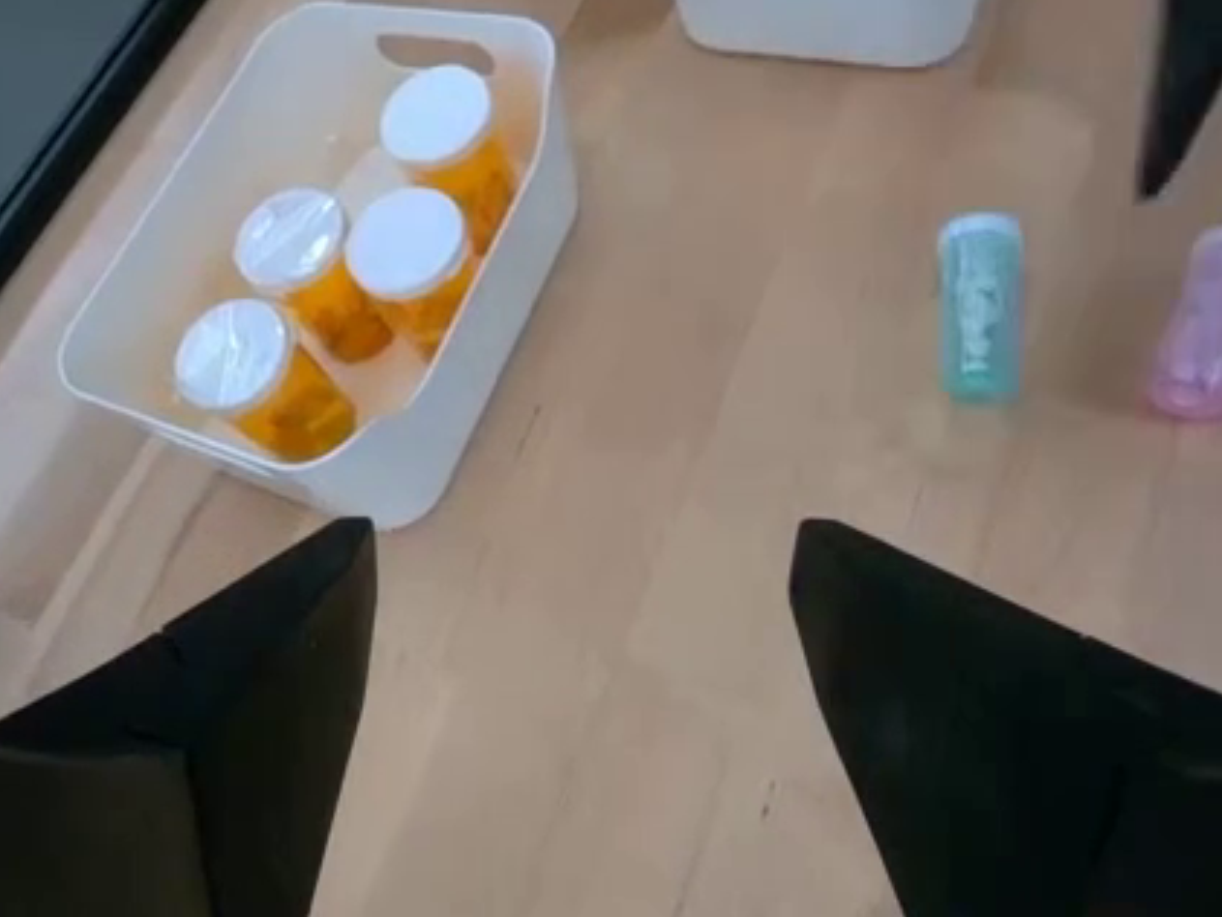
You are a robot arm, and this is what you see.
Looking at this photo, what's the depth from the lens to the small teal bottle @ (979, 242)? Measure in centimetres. 33.1 centimetres
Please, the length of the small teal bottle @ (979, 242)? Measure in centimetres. 6.8 centimetres
